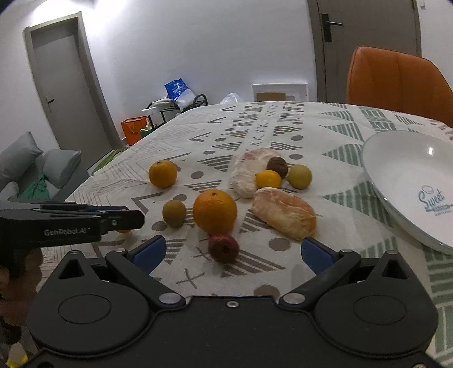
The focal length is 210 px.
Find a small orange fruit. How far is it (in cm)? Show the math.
Pixel: (214, 207)
Endpoints: (192, 212), (237, 212)
Size in the image = 237 - 192 = 45 px
Physical size ≈ 4.0 cm
Distance from the camera = focal length × physical size / size in the image = 210 × 4.0 / 45 = 18.7 cm
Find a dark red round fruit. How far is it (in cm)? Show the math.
Pixel: (222, 247)
Endpoints: (208, 249), (239, 249)
Size in the image = 239 - 208 = 31 px
Physical size ≈ 2.5 cm
Distance from the camera = focal length × physical size / size in the image = 210 × 2.5 / 31 = 16.9 cm
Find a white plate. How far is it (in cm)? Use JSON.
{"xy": [408, 166], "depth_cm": 20.2}
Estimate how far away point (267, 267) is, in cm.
15.7
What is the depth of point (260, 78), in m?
1.581
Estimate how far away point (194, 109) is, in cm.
57.7
